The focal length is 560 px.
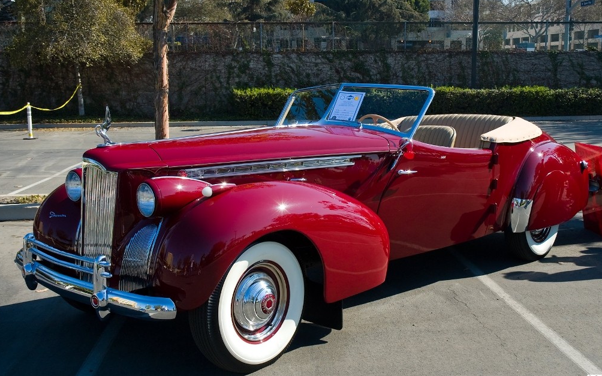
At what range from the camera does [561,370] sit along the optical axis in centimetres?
315

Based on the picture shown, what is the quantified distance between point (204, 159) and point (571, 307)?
2847mm

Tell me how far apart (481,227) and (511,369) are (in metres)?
1.61

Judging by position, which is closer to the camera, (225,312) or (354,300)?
(225,312)

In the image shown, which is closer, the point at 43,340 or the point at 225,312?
the point at 225,312

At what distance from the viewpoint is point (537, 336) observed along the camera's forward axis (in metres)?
3.60

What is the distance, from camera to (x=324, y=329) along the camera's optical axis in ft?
12.2

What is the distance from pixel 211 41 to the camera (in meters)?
22.6

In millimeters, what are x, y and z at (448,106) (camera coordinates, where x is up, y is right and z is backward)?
(2958, 5339, -20261)

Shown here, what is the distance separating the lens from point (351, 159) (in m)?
3.79

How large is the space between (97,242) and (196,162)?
0.74 metres

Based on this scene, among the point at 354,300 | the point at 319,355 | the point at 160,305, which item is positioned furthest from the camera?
the point at 354,300

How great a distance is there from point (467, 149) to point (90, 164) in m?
2.81

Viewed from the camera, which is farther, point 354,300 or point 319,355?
point 354,300

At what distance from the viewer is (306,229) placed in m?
3.18

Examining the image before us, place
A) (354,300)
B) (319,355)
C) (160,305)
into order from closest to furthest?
(160,305) → (319,355) → (354,300)

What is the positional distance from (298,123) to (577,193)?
2637 millimetres

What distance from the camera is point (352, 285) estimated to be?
3439 millimetres

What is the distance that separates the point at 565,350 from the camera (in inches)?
134

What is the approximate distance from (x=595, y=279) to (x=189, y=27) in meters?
20.4

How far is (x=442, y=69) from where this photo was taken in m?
23.9

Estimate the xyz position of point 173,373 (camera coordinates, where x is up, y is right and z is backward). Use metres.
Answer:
(-1.04, -0.71, -3.12)

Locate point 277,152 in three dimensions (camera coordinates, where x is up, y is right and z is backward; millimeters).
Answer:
(223, -146, -3528)
